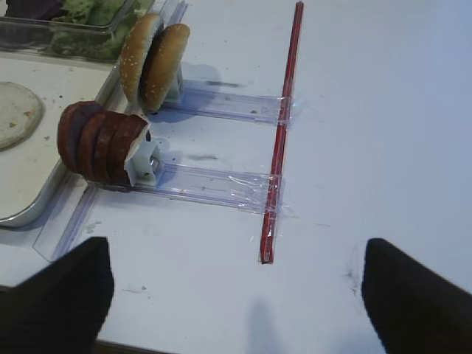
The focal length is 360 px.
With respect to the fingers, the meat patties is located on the left.
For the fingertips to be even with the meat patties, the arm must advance 7 inches.
